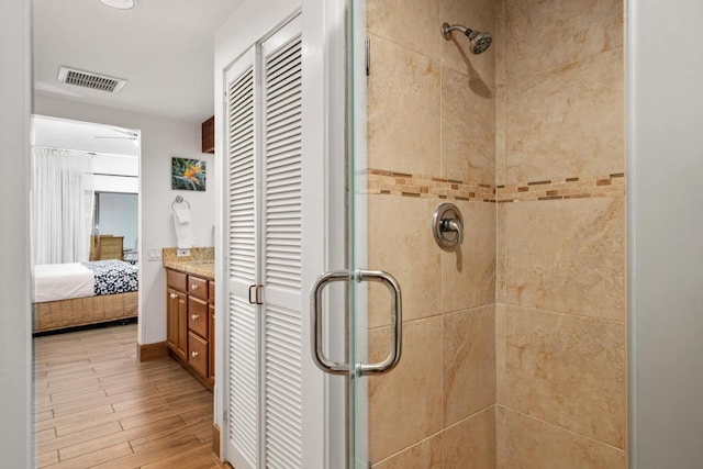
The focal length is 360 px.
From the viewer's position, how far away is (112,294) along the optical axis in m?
4.28

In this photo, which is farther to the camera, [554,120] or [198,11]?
[198,11]

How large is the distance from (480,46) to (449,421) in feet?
3.93

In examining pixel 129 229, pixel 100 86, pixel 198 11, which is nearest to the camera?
pixel 198 11

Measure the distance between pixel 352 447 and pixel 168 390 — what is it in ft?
7.50

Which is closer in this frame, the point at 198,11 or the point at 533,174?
the point at 533,174

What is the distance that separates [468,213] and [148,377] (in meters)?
2.95

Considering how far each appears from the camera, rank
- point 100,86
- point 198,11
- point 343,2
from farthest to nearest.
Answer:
point 100,86 → point 198,11 → point 343,2

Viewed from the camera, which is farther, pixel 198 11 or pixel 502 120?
pixel 198 11

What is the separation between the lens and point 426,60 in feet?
3.57

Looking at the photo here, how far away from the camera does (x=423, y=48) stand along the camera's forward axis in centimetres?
108

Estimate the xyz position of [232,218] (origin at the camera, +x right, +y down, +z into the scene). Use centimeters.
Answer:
(-62, -9, 187)

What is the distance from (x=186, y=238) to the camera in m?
3.56

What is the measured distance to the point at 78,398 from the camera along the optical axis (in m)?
2.57

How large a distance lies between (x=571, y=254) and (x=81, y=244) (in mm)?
6344

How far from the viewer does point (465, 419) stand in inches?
47.6

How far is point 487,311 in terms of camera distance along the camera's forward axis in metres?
1.29

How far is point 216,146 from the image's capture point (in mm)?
1996

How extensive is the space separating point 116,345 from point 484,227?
3.92m

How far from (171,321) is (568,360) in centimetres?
322

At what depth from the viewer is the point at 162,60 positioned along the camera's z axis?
2373mm

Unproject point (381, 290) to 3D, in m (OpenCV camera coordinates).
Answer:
(0.08, 0.16, 1.00)

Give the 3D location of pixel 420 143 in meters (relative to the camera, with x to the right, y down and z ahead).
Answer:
(0.20, -0.27, 1.08)
